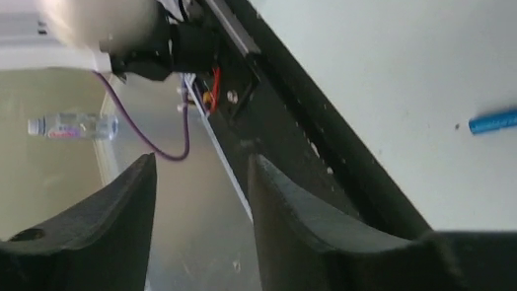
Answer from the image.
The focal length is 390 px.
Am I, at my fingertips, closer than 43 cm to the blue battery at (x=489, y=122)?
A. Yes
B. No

A

